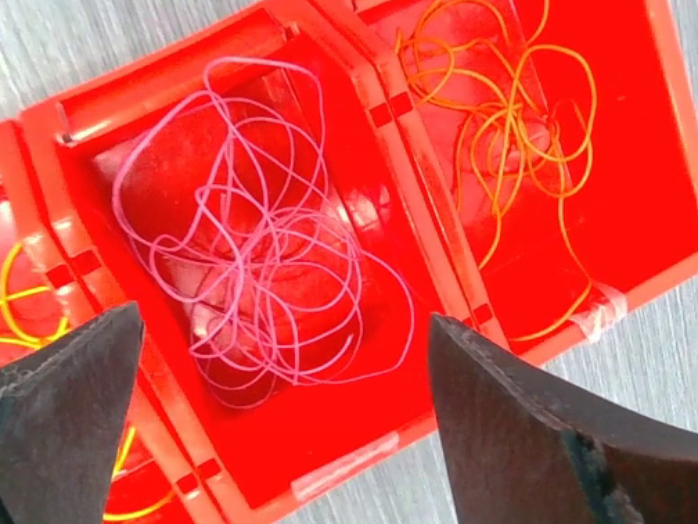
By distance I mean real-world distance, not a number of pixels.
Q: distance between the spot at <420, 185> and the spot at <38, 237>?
Approximately 0.132 metres

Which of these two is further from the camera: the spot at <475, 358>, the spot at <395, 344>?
The spot at <395, 344>

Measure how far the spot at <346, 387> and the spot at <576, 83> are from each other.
Approximately 0.178 metres

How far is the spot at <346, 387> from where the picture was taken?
Approximately 0.279 metres

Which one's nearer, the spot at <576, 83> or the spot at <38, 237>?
The spot at <38, 237>

